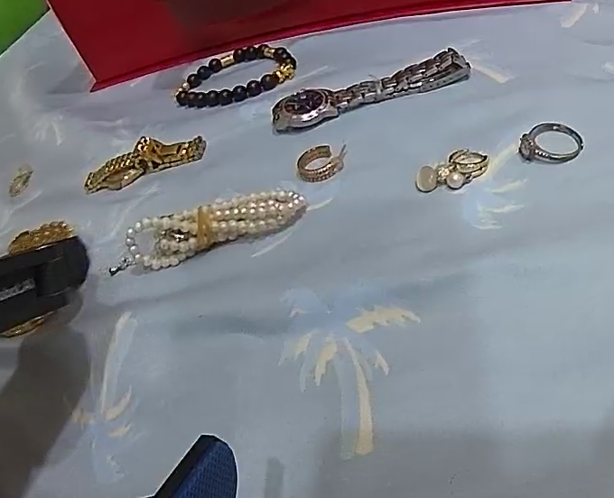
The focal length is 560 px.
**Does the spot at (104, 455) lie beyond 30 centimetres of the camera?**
Nope

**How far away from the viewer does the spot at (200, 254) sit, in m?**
About 0.212 metres

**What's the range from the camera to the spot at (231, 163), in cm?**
About 24.8 centimetres

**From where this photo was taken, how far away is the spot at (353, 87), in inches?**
About 9.9 inches

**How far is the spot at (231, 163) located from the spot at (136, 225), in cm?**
About 5.0 centimetres

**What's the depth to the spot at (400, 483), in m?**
About 0.129 metres

